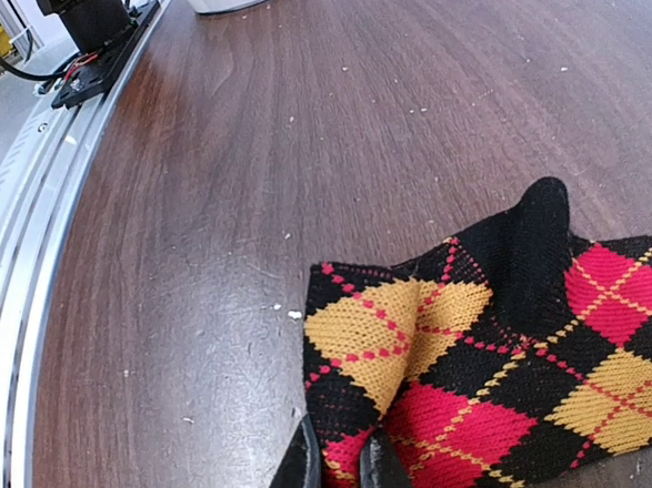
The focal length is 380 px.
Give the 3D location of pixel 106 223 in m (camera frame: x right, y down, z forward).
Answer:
(-0.111, -0.010, 0.169)

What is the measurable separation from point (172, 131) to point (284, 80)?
71mm

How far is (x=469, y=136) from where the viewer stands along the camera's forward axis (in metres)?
0.150

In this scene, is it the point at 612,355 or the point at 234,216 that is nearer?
the point at 612,355

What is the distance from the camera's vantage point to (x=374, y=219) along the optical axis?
138 millimetres

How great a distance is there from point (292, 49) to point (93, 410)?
0.227 metres

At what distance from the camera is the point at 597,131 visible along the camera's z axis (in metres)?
0.139

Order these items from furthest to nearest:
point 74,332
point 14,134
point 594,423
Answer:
point 14,134
point 74,332
point 594,423

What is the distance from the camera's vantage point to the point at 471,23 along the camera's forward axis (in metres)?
0.204

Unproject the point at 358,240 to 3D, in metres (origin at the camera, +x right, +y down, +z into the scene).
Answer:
(0.011, -0.001, 0.134)

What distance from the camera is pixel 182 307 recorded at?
0.439 feet

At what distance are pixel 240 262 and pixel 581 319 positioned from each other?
0.119m

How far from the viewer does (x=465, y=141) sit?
14.9 centimetres

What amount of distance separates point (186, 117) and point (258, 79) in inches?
1.90

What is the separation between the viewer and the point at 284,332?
121 mm

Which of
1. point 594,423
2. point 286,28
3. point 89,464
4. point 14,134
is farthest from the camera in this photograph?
point 14,134

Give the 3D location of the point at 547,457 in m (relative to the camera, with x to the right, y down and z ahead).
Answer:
(0.059, 0.058, 0.078)

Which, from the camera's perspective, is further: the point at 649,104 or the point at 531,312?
the point at 649,104

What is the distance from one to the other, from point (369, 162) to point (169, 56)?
0.218 metres

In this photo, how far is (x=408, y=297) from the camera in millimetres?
88

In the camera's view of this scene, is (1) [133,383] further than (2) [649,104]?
No

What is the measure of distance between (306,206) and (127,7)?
1.220 feet

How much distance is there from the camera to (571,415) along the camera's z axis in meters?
0.081
